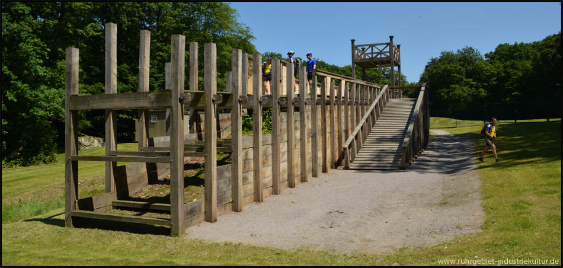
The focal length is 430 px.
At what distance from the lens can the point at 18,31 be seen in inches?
863

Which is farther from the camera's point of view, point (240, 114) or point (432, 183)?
point (432, 183)

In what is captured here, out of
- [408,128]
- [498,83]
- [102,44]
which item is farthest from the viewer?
[498,83]

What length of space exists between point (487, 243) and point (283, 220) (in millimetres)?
3672

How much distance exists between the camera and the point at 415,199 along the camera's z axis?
9.84m

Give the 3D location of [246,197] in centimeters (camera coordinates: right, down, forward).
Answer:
(-80, 143, 966)

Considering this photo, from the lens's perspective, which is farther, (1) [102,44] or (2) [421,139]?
(1) [102,44]

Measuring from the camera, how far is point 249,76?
15406 mm

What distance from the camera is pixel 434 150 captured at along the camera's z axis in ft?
66.5

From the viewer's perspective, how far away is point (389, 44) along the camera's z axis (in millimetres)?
27203

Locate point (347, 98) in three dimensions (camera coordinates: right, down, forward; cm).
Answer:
(261, -141, 1680)

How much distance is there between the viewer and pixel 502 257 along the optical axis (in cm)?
541

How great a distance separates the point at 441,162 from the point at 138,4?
26827 millimetres

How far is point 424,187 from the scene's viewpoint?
37.0 ft

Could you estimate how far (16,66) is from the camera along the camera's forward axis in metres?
22.4

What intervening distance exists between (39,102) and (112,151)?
16.1m

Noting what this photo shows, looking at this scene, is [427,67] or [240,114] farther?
[427,67]

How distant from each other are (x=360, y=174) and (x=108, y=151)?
27.0 feet

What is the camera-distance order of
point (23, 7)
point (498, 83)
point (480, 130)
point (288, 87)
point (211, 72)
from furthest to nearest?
point (498, 83) → point (480, 130) → point (23, 7) → point (288, 87) → point (211, 72)

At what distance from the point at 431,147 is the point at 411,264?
17.2m

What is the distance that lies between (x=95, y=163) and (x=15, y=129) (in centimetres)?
619

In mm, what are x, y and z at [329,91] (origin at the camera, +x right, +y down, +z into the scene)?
(1728, -1537, 15242)

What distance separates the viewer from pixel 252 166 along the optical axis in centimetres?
994
